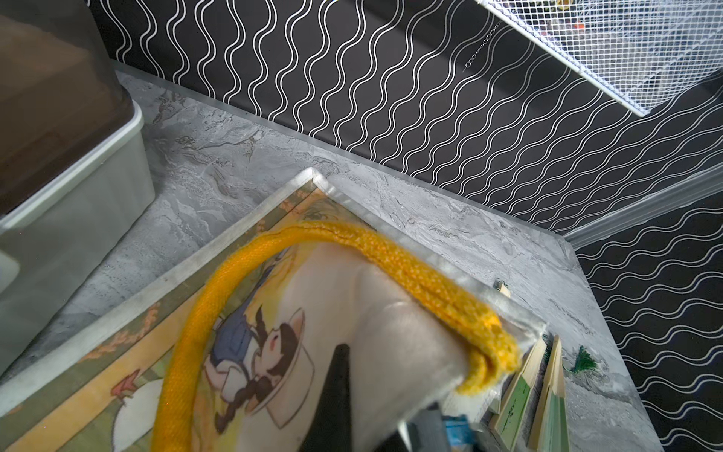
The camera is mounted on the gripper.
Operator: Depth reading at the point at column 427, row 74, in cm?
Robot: Maybe 41.5 centimetres.
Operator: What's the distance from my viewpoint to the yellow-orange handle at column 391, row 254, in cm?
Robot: It's 9.8 centimetres away.
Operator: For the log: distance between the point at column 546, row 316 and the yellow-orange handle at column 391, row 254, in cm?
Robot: I'd say 59.4 centimetres.
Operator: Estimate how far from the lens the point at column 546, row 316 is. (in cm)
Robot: 51.8 centimetres or so.
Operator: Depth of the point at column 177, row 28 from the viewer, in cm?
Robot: Around 37.6 centimetres.
